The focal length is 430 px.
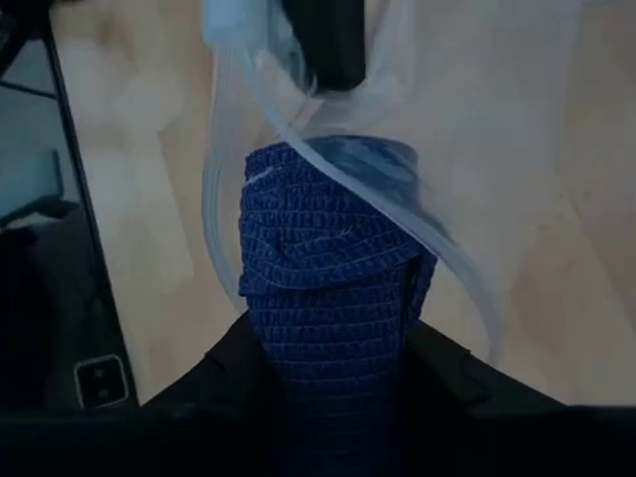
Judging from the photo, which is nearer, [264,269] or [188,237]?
[264,269]

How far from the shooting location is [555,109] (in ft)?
0.720

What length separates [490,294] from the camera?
0.771 feet

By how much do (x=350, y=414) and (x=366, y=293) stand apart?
0.069 feet

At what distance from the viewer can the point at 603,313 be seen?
0.210 meters

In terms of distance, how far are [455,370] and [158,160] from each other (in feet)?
1.196

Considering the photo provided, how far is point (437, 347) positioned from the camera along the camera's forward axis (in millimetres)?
77

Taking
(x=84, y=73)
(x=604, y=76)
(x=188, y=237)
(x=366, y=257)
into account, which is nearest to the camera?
(x=366, y=257)

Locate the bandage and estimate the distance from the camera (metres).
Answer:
[327,305], 0.075 metres

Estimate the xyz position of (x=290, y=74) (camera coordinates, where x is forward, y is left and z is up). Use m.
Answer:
(0.083, 0.005, 0.032)

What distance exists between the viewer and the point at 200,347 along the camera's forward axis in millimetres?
350

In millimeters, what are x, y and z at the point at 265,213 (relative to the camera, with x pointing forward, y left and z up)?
(79, 10, 5)

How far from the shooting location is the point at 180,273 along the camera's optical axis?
0.363 meters

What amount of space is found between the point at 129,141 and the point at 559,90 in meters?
0.354

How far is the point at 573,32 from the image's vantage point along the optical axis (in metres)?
0.216

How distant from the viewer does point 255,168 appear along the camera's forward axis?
8.3 cm

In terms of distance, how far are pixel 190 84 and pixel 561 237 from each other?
11.73 inches

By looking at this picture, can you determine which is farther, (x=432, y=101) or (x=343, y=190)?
(x=432, y=101)
